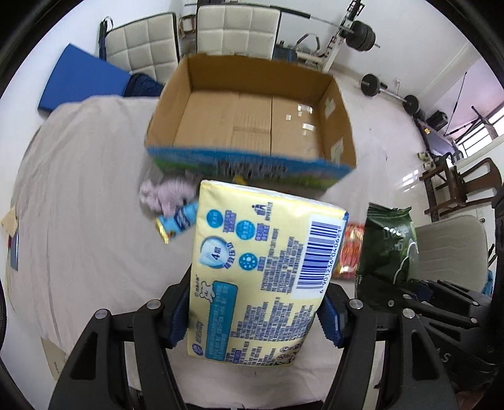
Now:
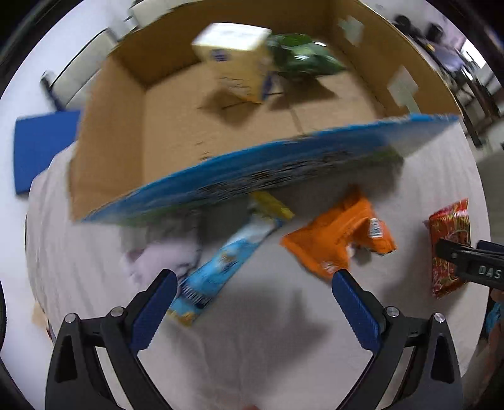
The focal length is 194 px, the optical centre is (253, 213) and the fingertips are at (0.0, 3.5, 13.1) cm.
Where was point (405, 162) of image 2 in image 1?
[327, 191]
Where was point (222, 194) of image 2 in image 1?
[223, 168]
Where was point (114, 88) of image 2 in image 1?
[180, 83]
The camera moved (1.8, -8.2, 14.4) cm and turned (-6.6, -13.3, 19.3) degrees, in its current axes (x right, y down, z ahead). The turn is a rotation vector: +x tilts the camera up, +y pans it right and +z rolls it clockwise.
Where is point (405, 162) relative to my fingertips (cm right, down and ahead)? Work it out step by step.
In image 1: (327, 191)
Lens distortion: too large to triangulate
Depth ≈ 16.4 cm
Right of the camera ≈ 17.3 cm
Down from the camera ≈ -5.8 cm
From the fingertips = (right, down, depth) - fingertips = (17.3, -5.8, 16.4) - (0.0, 3.5, 13.1) = (17.3, -9.3, 3.3) cm
Is that point where the fingertips would close? no
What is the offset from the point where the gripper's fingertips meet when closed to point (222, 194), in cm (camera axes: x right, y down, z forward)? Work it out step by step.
In image 1: (223, 168)
Lens distortion: small
Corrected for the turn = (223, 168) rotated by (6.6, 13.3, -19.3) degrees = (250, 150)
Shift in y = 150 - 194 = -44 px
Pixels from centre = 150 - 213 = -63 px
Depth = (focal length · move down - pixels from centre · move ahead) / shift = (194 · (-8.2) - (-63) · 14.4) / (-44) = (-1590.8 - (-907.2)) / (-44) = -683.6 / (-44) = 15.5 cm
Right of the camera = (x - centre x) · depth / focal length = (222 - 253) · 15.5 / 194 = -2.5 cm
Down from the camera = (y - centre y) · depth / focal length = (194 - 213) · 15.5 / 194 = -1.5 cm
From the fingertips = (right, down, depth) - fingertips = (-2.5, -1.5, 15.5) - (0.0, 3.5, 13.1) = (-2.5, -5.0, 2.4) cm
Is that point where the fingertips would close? no
